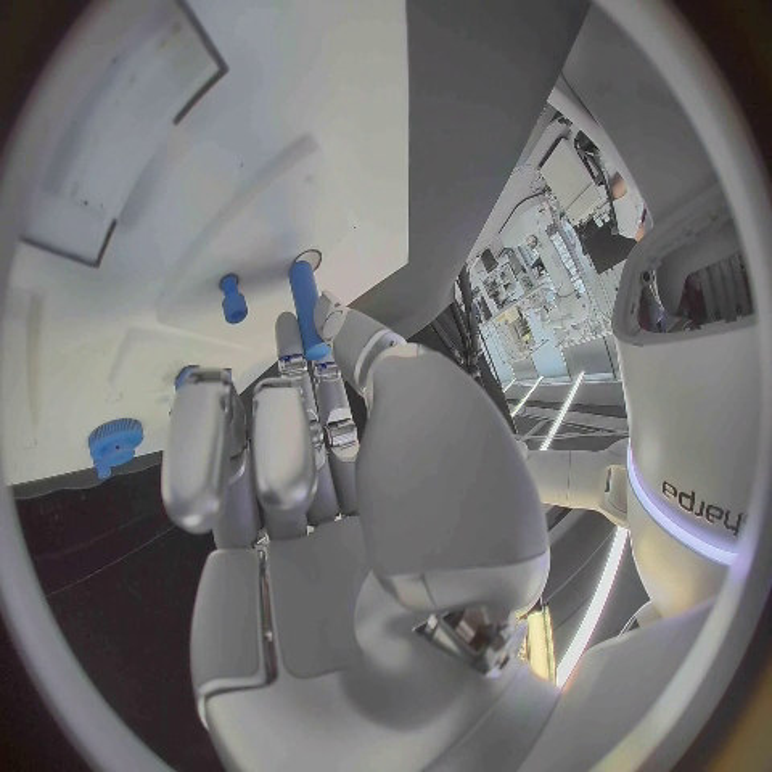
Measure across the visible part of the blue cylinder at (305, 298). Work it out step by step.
Actual span ≈ 5.5 cm
Edges: (298, 259), (318, 359)
Apparent span = sqrt((318 - 298)^2 + (359 - 259)^2) = 102 px
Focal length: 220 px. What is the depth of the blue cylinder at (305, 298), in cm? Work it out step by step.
Distance from the camera = focal length * actual span / apparent span = 220 * 5.5 / 102 = 11.9 cm
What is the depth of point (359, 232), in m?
0.142
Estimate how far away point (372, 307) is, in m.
0.283
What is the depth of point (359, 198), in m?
0.114
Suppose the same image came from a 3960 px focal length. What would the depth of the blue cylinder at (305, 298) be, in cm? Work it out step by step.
Distance from the camera = focal length * actual span / apparent span = 3960 * 5.5 / 102 = 213.5 cm
